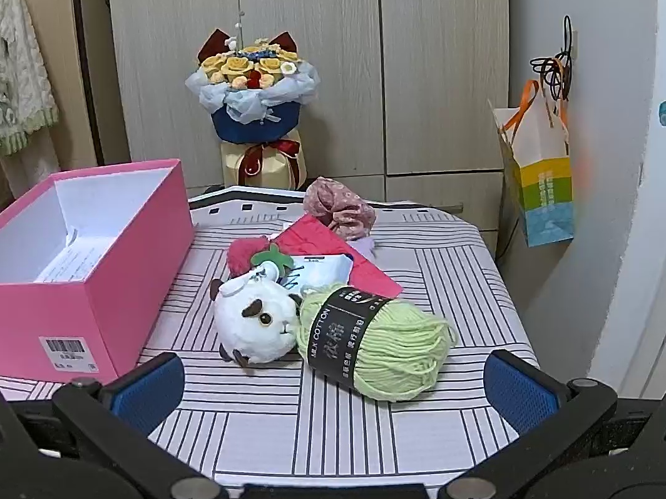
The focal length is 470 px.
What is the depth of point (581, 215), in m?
0.826
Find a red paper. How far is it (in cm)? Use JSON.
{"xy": [305, 236], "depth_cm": 53.2}
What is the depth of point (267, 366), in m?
0.399
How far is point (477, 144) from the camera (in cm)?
124.7
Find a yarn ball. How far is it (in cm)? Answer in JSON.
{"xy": [243, 250], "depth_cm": 42.5}
